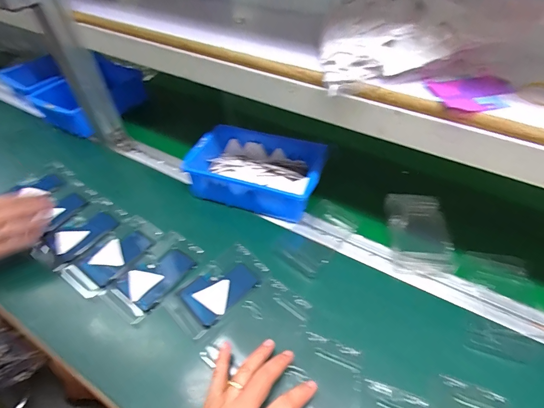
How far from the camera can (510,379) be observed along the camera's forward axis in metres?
0.363

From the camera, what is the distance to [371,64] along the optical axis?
12.50 inches

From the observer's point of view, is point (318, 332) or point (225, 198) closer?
point (318, 332)

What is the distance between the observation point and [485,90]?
319 mm

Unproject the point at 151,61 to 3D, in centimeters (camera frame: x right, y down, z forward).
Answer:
(-23.1, -27.3, 62.4)

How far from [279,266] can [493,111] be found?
0.949ft

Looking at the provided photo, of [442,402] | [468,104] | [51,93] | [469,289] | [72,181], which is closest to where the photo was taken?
[468,104]

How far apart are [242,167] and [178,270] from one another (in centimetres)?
19.1

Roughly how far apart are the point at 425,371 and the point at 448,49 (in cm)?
32.9

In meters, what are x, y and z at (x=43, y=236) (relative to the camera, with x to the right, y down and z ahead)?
(-0.332, 0.047, 0.475)

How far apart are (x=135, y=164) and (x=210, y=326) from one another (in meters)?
0.325

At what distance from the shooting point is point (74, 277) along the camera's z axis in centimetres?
44.5

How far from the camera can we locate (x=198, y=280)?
43.2cm

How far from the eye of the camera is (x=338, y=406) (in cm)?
33.9

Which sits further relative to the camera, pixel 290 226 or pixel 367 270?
pixel 290 226

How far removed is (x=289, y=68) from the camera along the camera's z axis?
348 mm

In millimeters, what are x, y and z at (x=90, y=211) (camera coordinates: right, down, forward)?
(-285, 12, 515)

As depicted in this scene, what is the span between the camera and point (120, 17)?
25.67 inches

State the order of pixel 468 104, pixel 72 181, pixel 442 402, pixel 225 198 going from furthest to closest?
pixel 72 181 > pixel 225 198 > pixel 442 402 > pixel 468 104

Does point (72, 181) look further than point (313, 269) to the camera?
Yes

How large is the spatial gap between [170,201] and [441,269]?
1.363 feet

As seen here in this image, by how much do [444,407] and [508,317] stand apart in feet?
0.462

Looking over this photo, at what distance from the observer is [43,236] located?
1.562 ft
